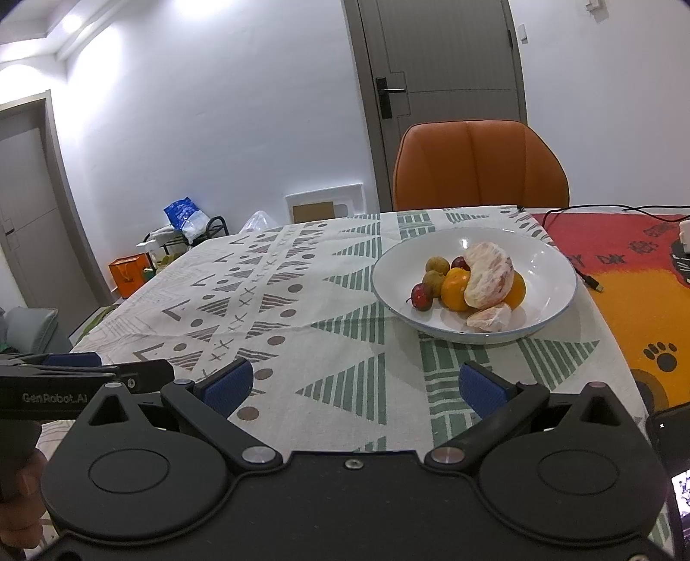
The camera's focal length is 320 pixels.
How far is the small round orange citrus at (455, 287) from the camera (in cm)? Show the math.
Physical span ≈ 4.1 cm
Opposite edges: (454, 311), (456, 268)
Span in pixels = √((456 − 454)² + (311 − 268)²) = 43 px
Depth = focal length × physical span ÷ span in pixels = 320 × 4.1 ÷ 43 = 30.5 cm
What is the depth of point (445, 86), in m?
1.399
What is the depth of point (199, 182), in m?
1.839
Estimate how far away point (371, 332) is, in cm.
29.8
